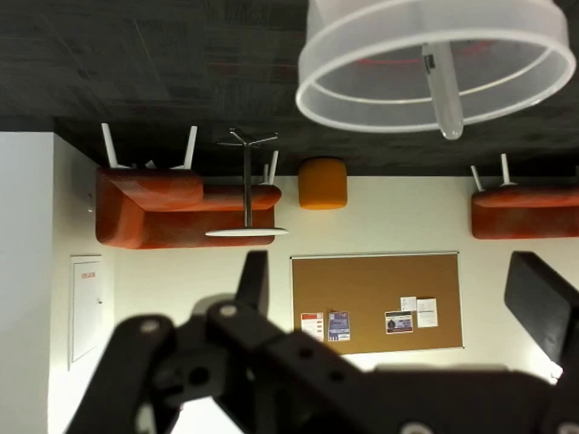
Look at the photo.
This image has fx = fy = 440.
Guess how far pixel (297, 187) is from the lens.

around 14.9 feet

If I'm looking through this camera, how far away is pixel (341, 302)?

around 14.8 feet

Pixel (66, 225) or pixel (534, 33), which one's closer?

pixel (534, 33)

Is pixel (412, 30) more in the foreground than pixel (492, 110)? Answer yes or no.

yes

Determine whether pixel (440, 252) is located at a distance greater than 6 feet from the camera. Answer yes or no.

yes

Checking: how far is pixel (341, 302) from pixel (412, 30)?

around 14.8 feet

